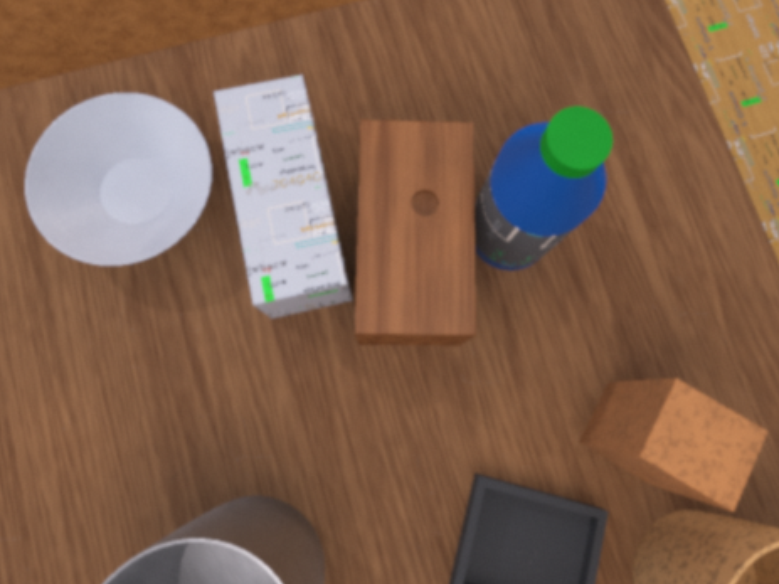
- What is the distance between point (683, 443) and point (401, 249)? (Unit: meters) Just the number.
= 0.176
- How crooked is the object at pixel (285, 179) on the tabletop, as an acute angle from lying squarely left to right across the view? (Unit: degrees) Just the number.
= 77
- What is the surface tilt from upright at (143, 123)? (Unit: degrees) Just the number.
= 48
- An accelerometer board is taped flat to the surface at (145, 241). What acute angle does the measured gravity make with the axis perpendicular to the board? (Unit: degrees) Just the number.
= 42
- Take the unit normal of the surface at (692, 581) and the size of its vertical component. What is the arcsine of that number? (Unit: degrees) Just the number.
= 3
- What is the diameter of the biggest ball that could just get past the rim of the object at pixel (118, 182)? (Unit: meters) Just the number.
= 0.112
